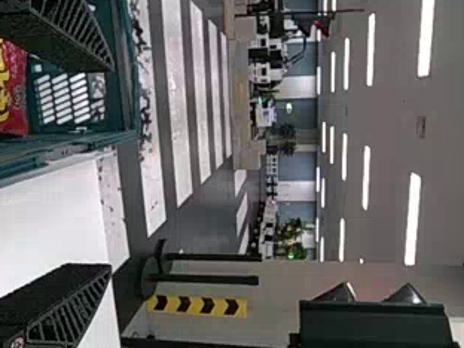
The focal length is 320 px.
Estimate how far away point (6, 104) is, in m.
0.355
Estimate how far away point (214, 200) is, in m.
4.941
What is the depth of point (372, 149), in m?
5.807
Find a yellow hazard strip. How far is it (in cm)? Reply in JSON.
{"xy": [174, 305], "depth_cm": 247.4}
